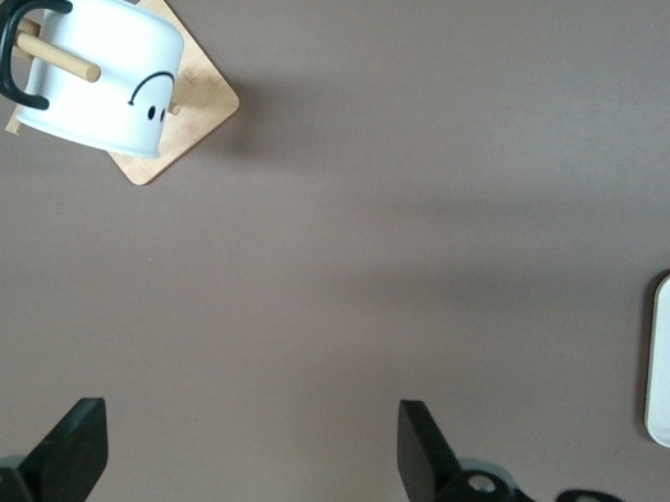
### Tell me how far into the scene the cup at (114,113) sits, measured from the camera. (Unit: centimeters)
29.7 cm.

### Say the move that gets the fingers lined up with the cup. (Unit: centimeters)
Left 9.2 cm, up 12.6 cm.

